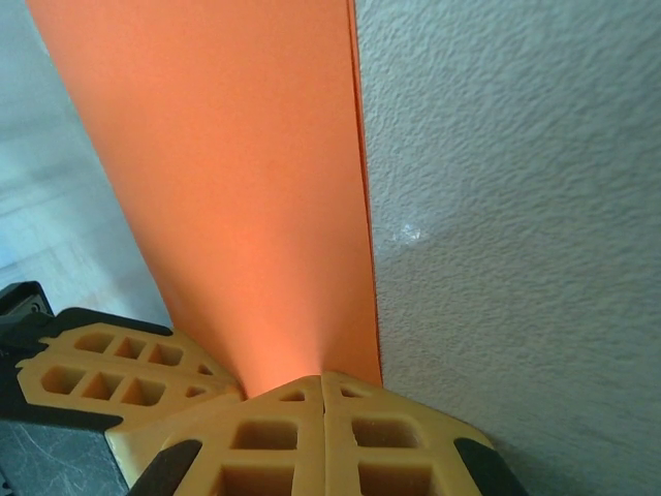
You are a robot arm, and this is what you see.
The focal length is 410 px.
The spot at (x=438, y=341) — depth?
about 6.2 cm
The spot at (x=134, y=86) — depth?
about 8.9 cm
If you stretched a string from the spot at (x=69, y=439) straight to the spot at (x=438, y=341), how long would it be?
about 10.1 cm
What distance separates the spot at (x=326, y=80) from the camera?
about 5.2 cm
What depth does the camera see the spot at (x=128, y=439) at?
about 10.7 cm
